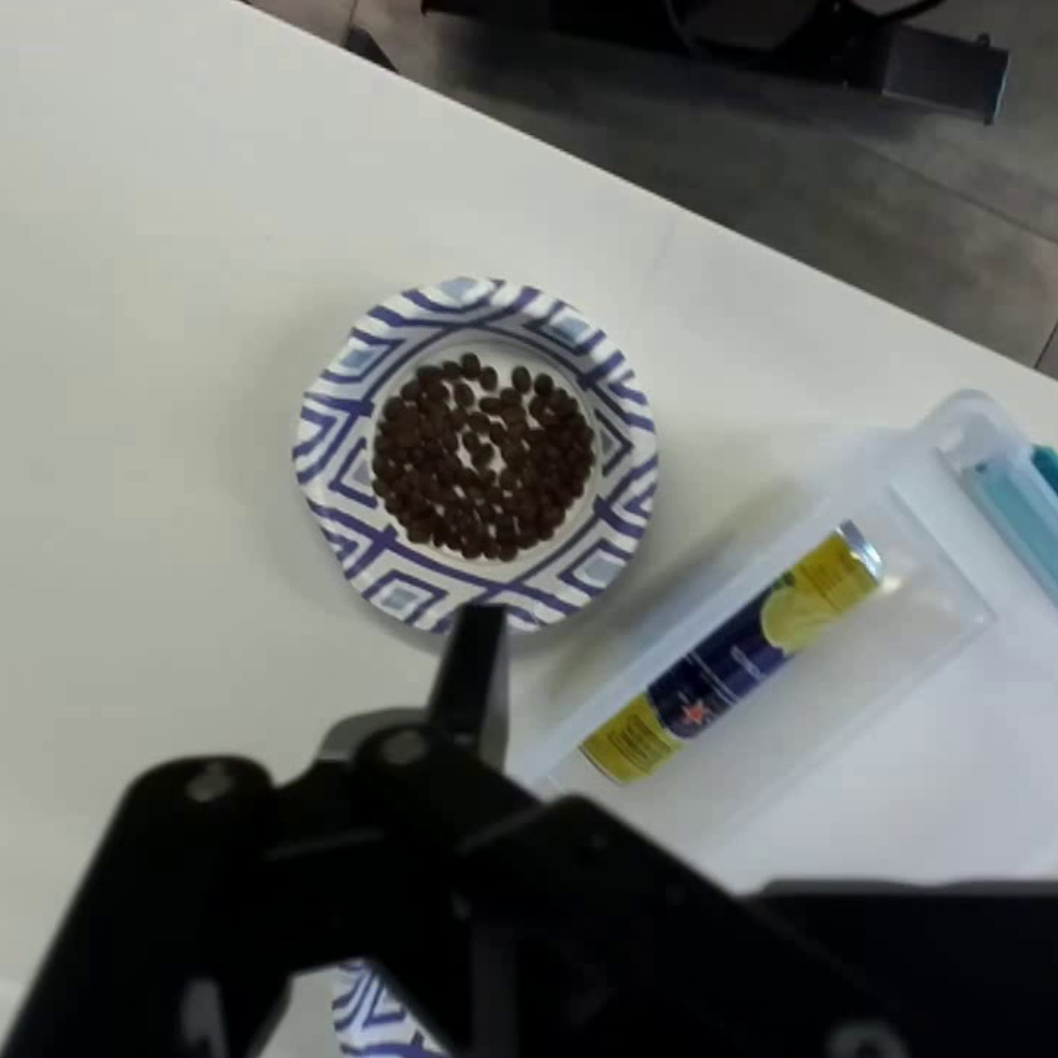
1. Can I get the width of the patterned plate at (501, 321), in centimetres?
14.4 centimetres
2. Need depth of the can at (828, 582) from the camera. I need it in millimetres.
435 millimetres
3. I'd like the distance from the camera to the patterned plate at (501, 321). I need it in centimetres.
44.7 centimetres
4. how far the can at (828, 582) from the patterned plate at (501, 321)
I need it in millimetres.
171 millimetres
